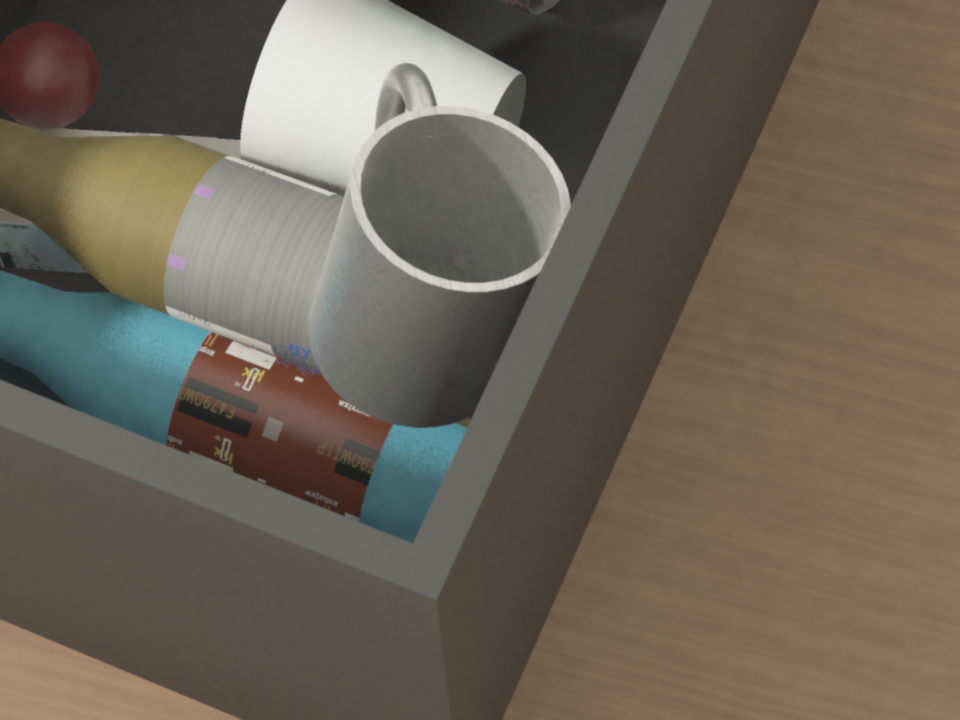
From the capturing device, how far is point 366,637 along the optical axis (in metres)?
0.804

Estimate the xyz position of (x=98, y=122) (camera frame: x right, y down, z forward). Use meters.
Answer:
(-0.149, -0.093, 1.059)

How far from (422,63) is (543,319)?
0.192 metres

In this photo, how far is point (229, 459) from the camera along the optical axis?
3.109ft

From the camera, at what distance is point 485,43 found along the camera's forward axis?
3.508ft

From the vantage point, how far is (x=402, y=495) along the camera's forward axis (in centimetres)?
93.1

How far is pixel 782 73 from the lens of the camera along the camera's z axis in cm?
104.9

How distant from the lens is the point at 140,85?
1065 millimetres

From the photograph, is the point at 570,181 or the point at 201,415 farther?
the point at 570,181

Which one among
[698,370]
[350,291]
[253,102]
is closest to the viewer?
[350,291]

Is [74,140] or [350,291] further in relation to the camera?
[74,140]

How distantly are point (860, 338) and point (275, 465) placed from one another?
0.231 meters

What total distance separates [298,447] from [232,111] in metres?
0.179

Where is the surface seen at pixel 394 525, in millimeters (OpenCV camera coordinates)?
(-30, 57, 936)

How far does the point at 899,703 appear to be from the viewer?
95.6 cm

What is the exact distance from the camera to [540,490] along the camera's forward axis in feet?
2.787

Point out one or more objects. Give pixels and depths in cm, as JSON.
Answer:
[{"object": "mug", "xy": [446, 226], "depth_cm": 88.3}]

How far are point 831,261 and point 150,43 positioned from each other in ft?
0.926
